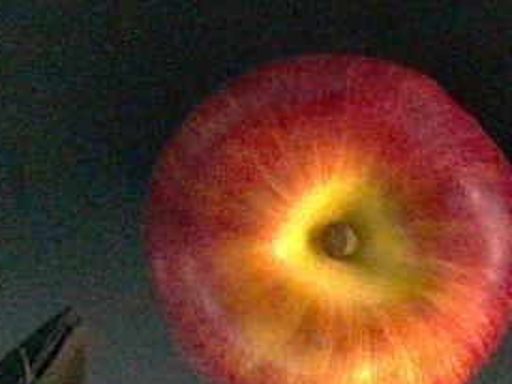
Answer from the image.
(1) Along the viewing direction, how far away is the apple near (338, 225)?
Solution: 13.9 cm
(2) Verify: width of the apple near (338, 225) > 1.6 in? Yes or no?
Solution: yes
